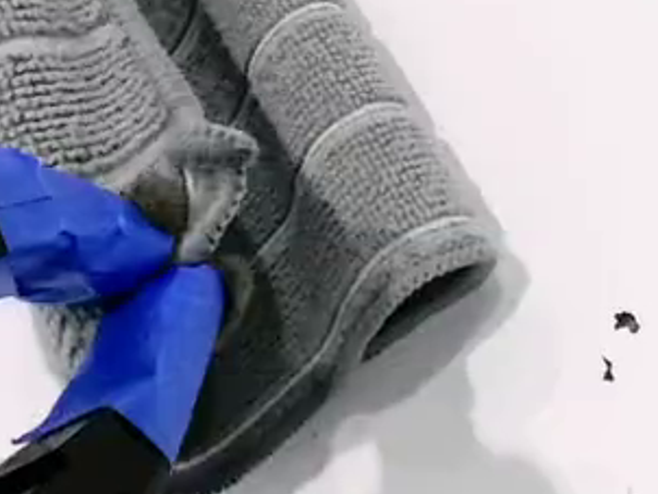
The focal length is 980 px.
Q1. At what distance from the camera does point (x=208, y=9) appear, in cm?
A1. Estimated at 18.4 centimeters.

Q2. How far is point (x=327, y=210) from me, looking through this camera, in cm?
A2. It's about 15.2 centimeters away.

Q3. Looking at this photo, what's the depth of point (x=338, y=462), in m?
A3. I'd say 0.200 meters.

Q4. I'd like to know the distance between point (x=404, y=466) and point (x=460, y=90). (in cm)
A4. The distance is about 7.2 centimeters.

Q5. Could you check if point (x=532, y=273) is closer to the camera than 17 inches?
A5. yes

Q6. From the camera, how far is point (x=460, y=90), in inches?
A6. Approximately 7.1 inches.

